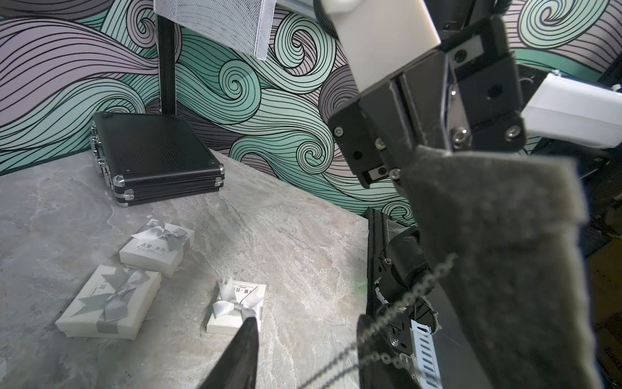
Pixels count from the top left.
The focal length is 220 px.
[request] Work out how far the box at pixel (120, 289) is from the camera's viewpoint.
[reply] 0.270 m.
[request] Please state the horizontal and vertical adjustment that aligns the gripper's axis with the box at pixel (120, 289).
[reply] 0.231 m to the left / 0.128 m down.
